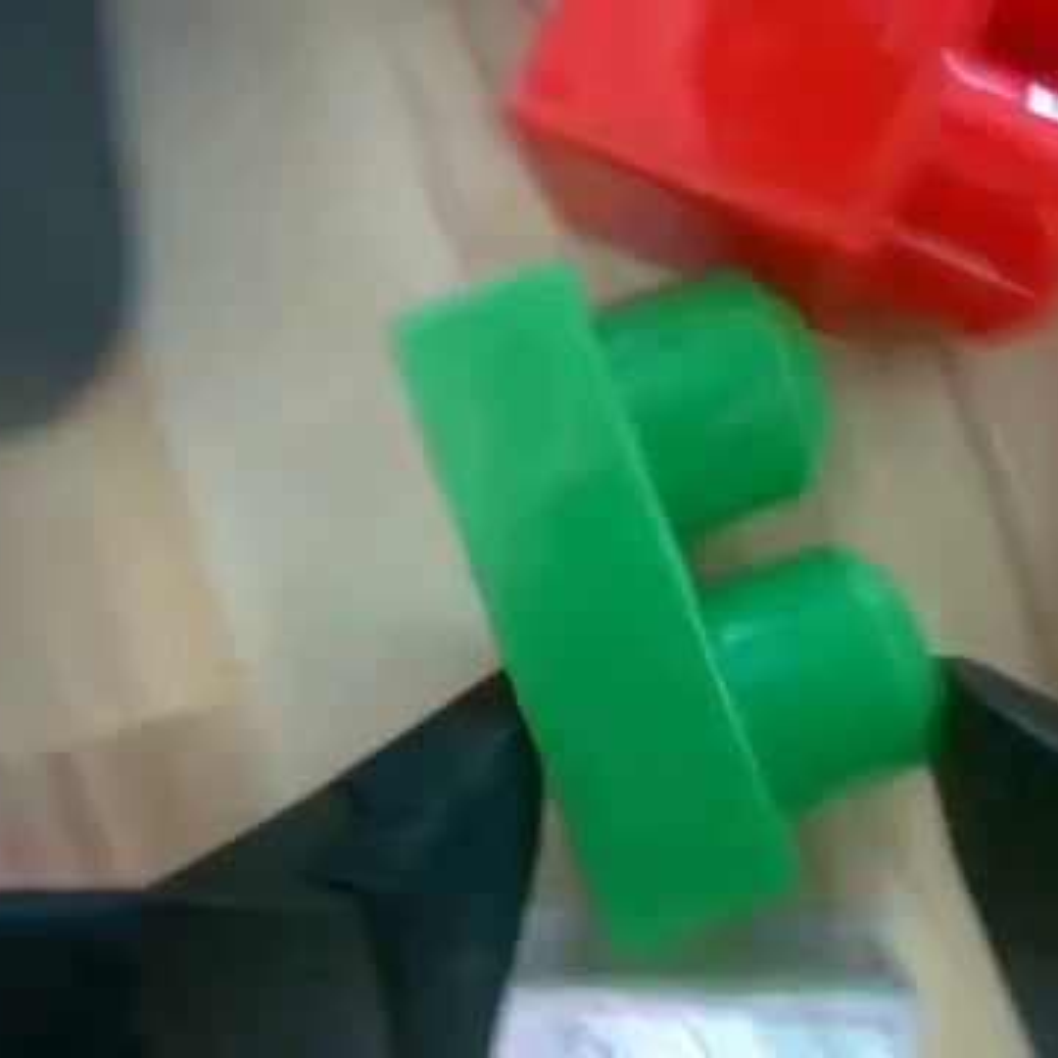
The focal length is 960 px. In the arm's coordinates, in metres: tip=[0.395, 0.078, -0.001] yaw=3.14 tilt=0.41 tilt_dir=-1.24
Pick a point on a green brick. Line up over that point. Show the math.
Green brick: at (662, 601)
Where the gripper would land: (752, 704)
Offset right in the picture ≈ -0.007 m
Offset up in the picture ≈ 0.013 m
Picture right, in the arm's axes = (cos(yaw), sin(yaw)) = (cos(3.14), sin(3.14)) = (-1.000, 0.002)
Picture up, in the arm's axes = (-sin(yaw), cos(yaw)) = (-0.002, -1.000)
Move = offset right × picture right + offset up × picture up = -0.007 × (-1.000, 0.002) + 0.013 × (-0.002, -1.000) = (0.007, -0.013) m
New position = tip + move = (0.395, 0.078) + (0.007, -0.013) = (0.402, 0.065) m
Distance to move = √(0.007² + (-0.013)²) = 0.015 m
Lined up before the move (within 0.02 m)? 0.015 < 0.02, so yes
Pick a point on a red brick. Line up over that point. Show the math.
Red brick: at (850, 145)
Where the gripper would land: (752, 704)
Offset right in the picture ≈ 0.010 m
Offset up in the picture ≈ 0.053 m
Picture right, in the arm's axes = (cos(yaw), sin(yaw)) = (cos(3.14), sin(3.14)) = (-1.000, 0.002)
Picture up, in the arm's axes = (-sin(yaw), cos(yaw)) = (-0.002, -1.000)
Move = offset right × picture right + offset up × picture up = 0.010 × (-1.000, 0.002) + 0.053 × (-0.002, -1.000) = (-0.010, -0.053) m
New position = tip + move = (0.395, 0.078) + (-0.010, -0.053) = (0.385, 0.025) m
Distance to move = √((-0.010)² + (-0.053)²) = 0.054 m
Lined up before the move (within 0.02 m)? 0.054 ≥ 0.02, so no
